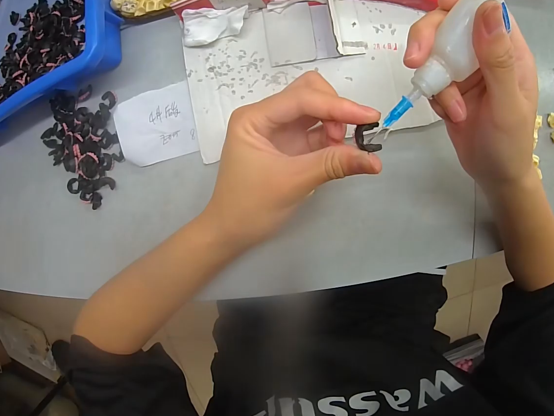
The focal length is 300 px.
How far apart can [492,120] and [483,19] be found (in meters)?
0.052

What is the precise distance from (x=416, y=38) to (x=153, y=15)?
0.698ft

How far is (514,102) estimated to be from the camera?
10.3cm

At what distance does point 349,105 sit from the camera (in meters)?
0.136

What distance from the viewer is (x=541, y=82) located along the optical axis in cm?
20.4

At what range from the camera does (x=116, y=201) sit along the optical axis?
252 mm

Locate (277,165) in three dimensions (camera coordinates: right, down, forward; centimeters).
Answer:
(0.0, -2.3, 16.5)

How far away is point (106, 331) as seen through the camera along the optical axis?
0.718 ft

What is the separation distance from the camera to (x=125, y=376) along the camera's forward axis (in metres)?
0.224

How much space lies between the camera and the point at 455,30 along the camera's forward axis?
101mm

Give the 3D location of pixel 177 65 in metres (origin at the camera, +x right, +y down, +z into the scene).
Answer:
(-0.085, -0.118, 0.224)

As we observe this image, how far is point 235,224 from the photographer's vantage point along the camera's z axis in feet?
0.583

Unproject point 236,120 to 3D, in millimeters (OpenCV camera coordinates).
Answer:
(-24, -50, 169)

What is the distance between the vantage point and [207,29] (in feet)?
0.672

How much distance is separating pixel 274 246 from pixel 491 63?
0.204 m
